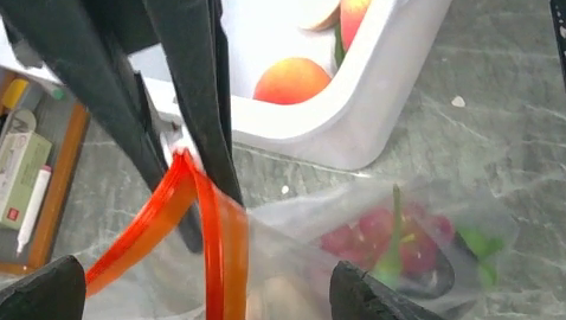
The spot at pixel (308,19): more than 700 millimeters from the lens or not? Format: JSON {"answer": false}
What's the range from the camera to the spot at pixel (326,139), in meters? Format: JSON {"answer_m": 0.370}
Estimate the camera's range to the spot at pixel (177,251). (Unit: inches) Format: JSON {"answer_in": 6.3}
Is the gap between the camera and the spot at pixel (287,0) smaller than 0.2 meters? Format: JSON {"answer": false}
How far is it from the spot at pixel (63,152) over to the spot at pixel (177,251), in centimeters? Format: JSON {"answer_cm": 48.6}
